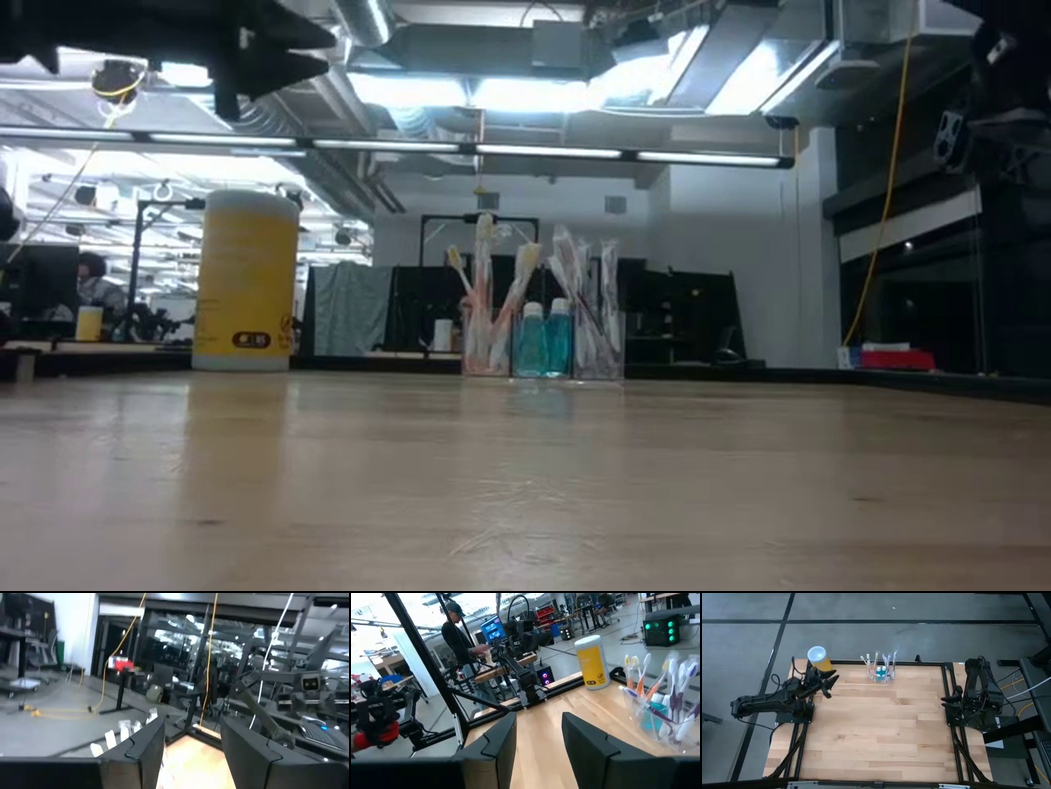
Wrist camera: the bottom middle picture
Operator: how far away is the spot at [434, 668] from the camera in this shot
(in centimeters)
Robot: Maybe 75.9 cm.
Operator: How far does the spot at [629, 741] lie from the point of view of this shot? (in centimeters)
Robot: That's 45.1 cm.
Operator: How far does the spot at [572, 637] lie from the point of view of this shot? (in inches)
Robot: That's 231.5 in.
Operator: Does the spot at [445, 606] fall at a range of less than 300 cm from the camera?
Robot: yes
